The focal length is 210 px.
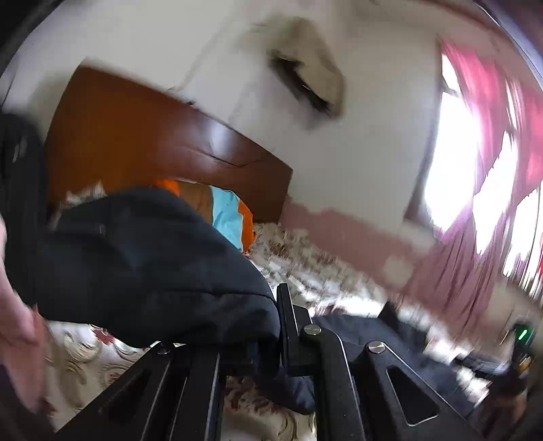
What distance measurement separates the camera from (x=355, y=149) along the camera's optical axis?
133.2 centimetres

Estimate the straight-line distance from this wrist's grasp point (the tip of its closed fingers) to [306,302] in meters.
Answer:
0.530

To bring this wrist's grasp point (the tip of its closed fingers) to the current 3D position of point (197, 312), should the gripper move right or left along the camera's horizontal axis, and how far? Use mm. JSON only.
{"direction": "left", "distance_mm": 26}

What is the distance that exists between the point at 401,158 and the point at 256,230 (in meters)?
1.107

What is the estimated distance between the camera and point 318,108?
141.8cm

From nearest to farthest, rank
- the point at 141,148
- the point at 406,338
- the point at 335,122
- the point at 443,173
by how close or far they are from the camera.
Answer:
the point at 406,338 < the point at 141,148 < the point at 443,173 < the point at 335,122

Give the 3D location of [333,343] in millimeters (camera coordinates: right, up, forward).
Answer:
(25, -42, 71)

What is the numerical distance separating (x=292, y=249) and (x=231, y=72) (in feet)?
3.431

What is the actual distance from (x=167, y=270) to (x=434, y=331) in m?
1.082

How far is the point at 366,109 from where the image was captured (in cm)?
127.4

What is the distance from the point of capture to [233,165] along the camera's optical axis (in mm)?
1009

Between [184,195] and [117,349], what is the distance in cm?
54.7

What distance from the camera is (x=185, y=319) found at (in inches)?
2.71

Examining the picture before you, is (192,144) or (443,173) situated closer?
(192,144)

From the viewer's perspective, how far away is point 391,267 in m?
1.184

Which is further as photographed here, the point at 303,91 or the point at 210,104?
the point at 303,91

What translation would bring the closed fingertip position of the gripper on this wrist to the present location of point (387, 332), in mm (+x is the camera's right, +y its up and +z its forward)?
(286, -197, 271)

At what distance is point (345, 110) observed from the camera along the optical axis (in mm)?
1361

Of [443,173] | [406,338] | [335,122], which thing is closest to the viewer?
[406,338]

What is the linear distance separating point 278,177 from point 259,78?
0.682m

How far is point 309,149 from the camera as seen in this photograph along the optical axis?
1514 mm

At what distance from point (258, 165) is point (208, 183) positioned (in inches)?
14.90

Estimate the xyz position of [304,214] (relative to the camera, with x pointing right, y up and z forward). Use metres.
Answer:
(0.267, 0.155, 1.524)

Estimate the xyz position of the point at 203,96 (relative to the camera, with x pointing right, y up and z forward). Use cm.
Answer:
(-30.8, 66.2, 79.6)

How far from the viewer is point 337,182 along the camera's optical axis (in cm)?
140.0

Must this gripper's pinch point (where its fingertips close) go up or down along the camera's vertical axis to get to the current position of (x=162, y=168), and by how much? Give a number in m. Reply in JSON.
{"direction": "up", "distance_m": 0.293}

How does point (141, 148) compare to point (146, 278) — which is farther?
point (141, 148)
